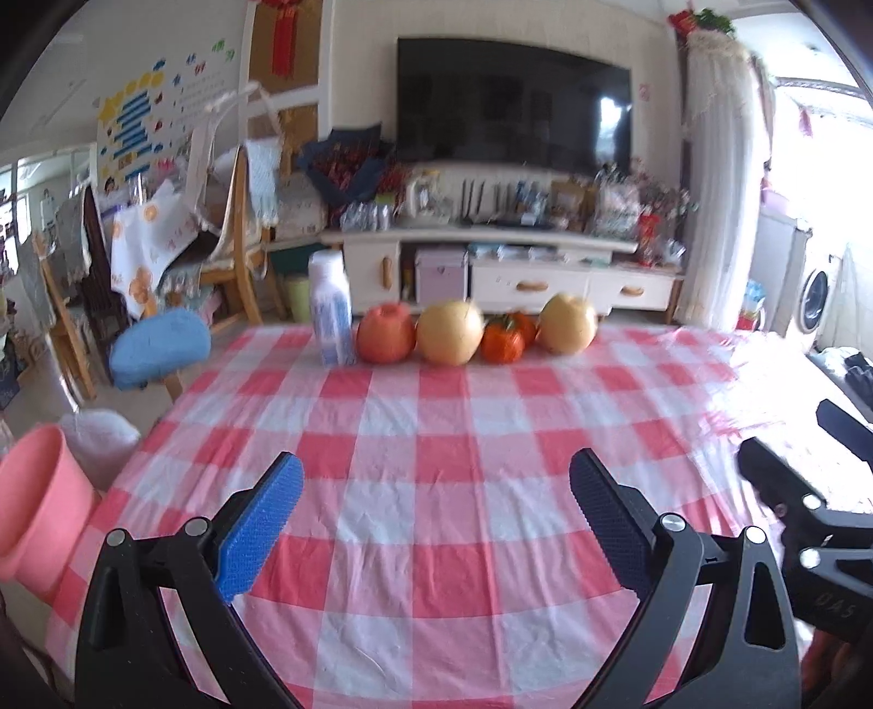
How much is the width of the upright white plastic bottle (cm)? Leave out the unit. 4.8
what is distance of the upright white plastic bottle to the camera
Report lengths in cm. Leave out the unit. 37.5
